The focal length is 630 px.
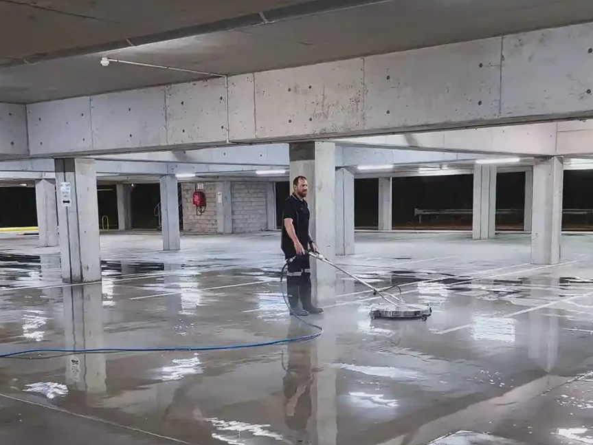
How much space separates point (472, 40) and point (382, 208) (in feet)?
70.8

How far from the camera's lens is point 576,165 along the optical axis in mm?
19175

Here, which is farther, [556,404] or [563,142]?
[563,142]

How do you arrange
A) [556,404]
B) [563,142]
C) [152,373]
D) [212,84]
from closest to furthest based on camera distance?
1. [556,404]
2. [152,373]
3. [212,84]
4. [563,142]

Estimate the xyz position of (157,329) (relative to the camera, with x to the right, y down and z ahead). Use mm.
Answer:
(-1589, 1213, 7184)

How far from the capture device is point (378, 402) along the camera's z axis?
14.6 feet

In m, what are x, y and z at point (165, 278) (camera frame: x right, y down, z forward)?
(-2.47, 1.05, 11.93)

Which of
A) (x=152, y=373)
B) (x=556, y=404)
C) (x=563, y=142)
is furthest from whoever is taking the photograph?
(x=563, y=142)

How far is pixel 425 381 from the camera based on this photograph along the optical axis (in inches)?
194

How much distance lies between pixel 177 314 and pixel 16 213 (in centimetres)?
3436

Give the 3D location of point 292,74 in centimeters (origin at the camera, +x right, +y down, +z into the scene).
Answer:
(-5, -176, 745)

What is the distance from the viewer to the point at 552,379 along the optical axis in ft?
16.2

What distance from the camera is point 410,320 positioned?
24.5ft

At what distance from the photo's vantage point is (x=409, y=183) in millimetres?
32969

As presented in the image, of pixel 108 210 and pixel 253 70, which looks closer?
pixel 253 70

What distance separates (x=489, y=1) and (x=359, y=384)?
125 inches

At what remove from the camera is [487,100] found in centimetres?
611

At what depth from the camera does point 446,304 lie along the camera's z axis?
27.8ft

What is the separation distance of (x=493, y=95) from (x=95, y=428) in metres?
4.57

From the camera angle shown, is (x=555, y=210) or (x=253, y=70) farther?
(x=555, y=210)

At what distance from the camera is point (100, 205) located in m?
37.7

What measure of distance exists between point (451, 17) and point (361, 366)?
309 centimetres

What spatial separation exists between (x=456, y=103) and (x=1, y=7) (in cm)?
426
